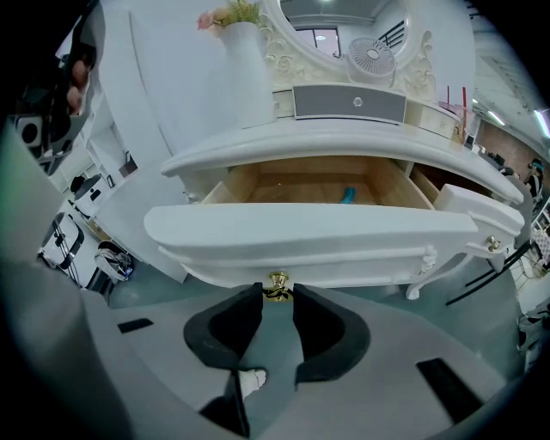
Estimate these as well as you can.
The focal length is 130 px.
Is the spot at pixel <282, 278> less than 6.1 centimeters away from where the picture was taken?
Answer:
No.
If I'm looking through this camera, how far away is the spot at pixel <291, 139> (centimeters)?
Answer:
14.0
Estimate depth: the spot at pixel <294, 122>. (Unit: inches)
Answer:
8.2
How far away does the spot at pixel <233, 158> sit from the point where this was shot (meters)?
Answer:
0.162
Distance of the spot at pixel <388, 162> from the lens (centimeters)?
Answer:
18.6
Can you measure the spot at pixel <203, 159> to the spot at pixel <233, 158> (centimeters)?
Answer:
5.5
